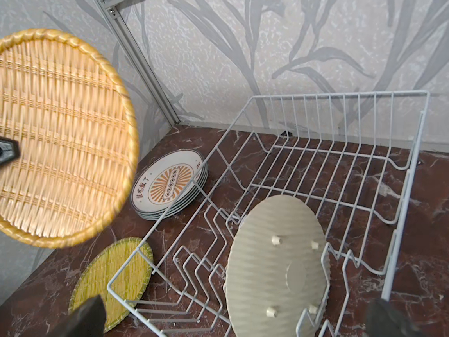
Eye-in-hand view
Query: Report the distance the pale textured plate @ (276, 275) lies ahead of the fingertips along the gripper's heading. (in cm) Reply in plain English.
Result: About 15.1 cm along the axis.
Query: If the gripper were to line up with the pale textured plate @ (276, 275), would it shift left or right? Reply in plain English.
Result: The pale textured plate @ (276, 275)? right.
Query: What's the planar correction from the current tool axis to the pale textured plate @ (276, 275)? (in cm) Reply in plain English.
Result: Move 4.8 cm to the right and 15.6 cm down.
